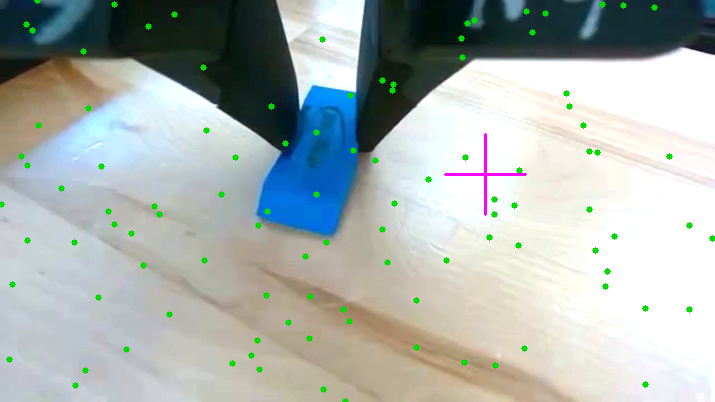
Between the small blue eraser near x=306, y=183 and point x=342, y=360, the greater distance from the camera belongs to the small blue eraser near x=306, y=183.
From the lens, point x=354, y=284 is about 3 inches away.
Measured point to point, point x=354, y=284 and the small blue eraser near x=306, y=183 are 1 inch apart.
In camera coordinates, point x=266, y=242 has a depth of 3 inches.
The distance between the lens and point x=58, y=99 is 4 inches.
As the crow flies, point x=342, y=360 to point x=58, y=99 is 4 inches.
